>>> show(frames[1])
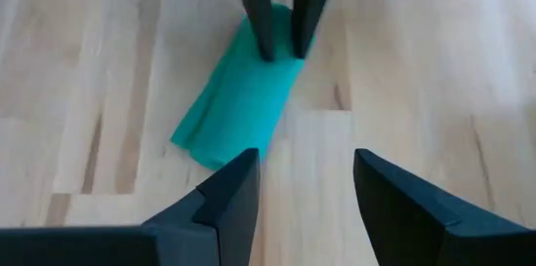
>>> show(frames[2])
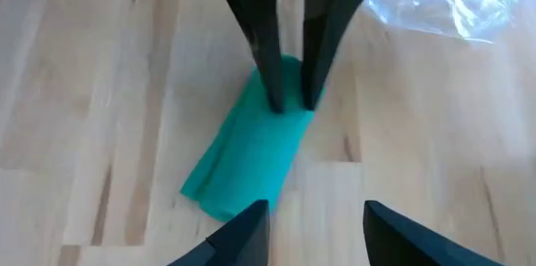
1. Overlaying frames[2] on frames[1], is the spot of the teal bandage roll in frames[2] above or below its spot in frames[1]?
Below.
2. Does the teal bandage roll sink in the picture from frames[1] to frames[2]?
Yes.
